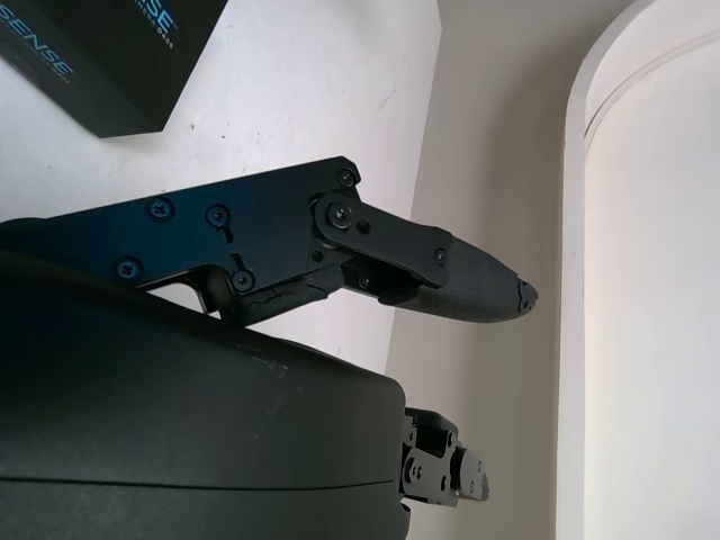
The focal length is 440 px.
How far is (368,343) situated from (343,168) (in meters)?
0.468

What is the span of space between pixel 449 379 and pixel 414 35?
56.5cm

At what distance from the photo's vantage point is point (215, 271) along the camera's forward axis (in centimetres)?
7.8

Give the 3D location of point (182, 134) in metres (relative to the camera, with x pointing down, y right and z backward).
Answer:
(-0.080, -0.110, -0.259)

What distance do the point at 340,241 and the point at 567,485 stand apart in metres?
0.628

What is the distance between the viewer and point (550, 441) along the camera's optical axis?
0.671 metres

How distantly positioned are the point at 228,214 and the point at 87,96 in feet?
0.479

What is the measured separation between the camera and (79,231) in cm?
6.6

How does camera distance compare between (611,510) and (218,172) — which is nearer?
(218,172)

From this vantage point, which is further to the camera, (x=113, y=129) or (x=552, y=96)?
(x=552, y=96)

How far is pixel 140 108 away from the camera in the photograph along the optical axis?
0.589 ft

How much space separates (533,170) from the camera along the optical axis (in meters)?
0.865

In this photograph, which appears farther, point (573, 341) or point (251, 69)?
point (573, 341)

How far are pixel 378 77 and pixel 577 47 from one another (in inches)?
23.10

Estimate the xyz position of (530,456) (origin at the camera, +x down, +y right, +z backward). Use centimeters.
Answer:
(28.8, 25.0, -68.3)

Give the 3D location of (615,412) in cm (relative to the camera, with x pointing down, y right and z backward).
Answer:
(22.4, 39.1, -69.5)

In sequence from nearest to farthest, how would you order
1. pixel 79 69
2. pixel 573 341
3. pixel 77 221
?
1. pixel 77 221
2. pixel 79 69
3. pixel 573 341

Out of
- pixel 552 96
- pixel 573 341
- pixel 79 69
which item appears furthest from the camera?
pixel 552 96

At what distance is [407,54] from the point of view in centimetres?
62.9

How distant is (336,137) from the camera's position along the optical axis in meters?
0.445

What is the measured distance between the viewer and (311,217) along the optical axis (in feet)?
0.288

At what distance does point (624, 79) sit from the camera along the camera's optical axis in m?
0.872

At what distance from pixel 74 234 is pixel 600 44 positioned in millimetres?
902
